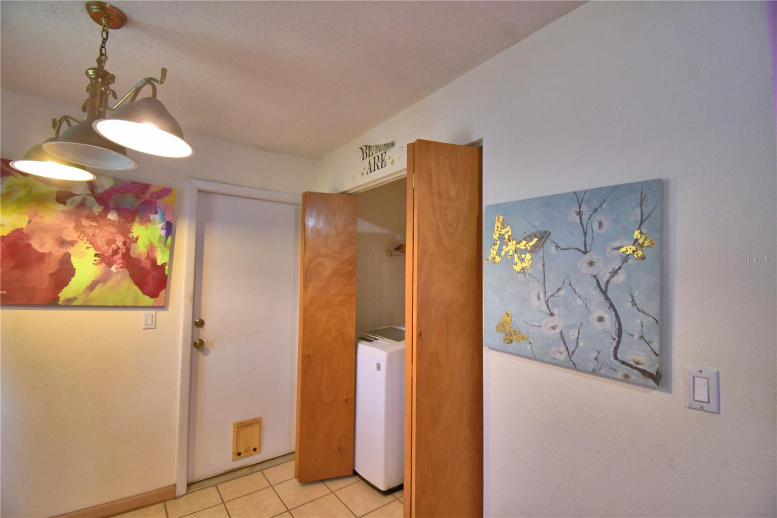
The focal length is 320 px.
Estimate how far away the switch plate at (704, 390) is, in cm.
87.9
